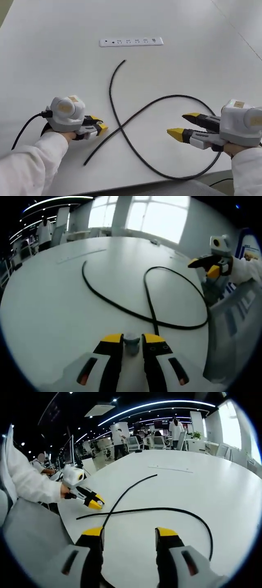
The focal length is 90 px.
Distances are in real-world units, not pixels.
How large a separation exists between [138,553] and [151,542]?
4.1 cm

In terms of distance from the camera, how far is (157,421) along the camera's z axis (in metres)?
2.268

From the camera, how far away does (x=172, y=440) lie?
2.026m

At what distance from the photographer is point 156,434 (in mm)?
2134

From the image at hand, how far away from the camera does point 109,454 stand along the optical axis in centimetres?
434.8

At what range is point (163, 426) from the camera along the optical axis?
2.332 metres

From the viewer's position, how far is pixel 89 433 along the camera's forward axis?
4.399 m

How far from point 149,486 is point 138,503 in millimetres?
110

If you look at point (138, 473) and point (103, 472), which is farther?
point (103, 472)

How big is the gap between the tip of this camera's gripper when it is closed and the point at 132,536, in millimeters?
98

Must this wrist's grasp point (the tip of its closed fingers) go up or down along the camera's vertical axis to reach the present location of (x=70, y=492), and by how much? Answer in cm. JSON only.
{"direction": "up", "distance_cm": 5.4}

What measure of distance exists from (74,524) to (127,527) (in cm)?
21.5

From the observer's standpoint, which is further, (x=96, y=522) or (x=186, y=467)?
(x=186, y=467)

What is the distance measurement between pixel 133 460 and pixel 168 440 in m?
2.591

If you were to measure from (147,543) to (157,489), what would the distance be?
226 mm

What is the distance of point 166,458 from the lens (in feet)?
2.080

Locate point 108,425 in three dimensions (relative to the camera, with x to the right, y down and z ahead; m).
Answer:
(-1.581, -4.598, 4.691)

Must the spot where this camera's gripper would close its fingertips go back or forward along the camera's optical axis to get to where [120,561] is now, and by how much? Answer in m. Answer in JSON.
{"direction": "forward", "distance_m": 0.023}

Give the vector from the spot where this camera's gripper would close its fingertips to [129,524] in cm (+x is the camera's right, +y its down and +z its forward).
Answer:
(-0.9, 3.9, 11.0)

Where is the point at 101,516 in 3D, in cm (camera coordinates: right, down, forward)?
(-10.4, 9.4, 28.3)

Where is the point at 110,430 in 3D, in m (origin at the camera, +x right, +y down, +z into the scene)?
(-1.426, -4.250, 4.870)

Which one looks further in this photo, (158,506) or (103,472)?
(103,472)

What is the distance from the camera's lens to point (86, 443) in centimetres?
461.5

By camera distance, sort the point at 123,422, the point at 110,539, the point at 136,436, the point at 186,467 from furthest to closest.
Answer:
the point at 123,422
the point at 136,436
the point at 186,467
the point at 110,539

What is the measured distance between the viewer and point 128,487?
1.314 ft

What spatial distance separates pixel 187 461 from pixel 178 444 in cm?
87.0

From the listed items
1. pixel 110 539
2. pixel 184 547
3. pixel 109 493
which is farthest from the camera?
pixel 109 493
